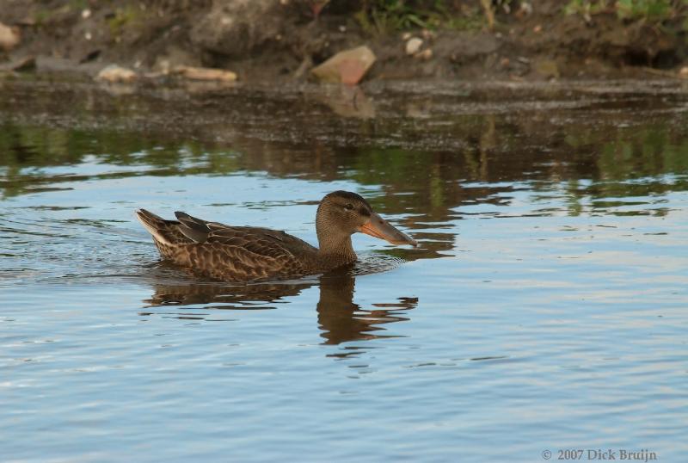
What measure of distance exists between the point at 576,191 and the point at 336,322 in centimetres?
497

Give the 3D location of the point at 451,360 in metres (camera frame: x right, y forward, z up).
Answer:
(0.58, 7.26, -0.69)

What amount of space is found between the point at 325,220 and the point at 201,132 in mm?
7243

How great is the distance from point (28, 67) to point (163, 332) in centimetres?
1765

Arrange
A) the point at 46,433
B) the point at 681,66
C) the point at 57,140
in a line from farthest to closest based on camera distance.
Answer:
the point at 681,66, the point at 57,140, the point at 46,433

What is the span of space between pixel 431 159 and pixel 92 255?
5.31 metres

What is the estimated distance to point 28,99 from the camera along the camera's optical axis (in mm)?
20953

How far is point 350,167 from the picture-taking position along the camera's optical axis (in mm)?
14477

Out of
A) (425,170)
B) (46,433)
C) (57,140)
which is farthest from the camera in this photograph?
(57,140)

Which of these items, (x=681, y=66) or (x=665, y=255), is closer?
(x=665, y=255)

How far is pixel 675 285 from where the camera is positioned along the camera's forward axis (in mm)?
8977

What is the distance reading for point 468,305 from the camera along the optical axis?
858 cm

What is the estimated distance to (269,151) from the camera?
1577 cm

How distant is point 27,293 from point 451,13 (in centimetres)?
1391

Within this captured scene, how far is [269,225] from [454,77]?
9794 mm

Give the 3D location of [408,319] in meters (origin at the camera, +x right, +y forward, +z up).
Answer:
(0.40, 8.30, -0.54)

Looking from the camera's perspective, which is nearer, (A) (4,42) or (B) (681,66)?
(B) (681,66)

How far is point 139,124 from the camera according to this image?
18031 mm

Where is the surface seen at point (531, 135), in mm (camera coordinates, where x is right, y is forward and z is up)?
(2278, 16312, 1163)

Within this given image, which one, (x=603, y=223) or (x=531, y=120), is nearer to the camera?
(x=603, y=223)

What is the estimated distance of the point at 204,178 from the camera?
46.1ft

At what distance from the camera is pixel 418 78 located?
832 inches

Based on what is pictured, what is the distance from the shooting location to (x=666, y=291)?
28.9 ft
